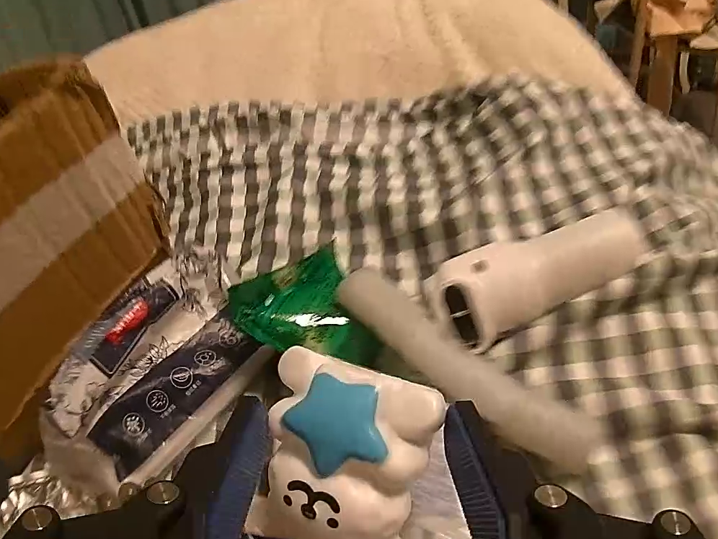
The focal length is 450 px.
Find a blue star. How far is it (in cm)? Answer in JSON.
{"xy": [331, 416], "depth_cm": 11.9}
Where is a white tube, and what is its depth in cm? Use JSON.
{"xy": [535, 423], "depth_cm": 15.6}
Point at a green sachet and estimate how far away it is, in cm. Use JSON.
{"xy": [283, 309], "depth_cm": 19.2}
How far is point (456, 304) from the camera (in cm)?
18.8
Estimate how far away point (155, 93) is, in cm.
38.1
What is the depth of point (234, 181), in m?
0.30
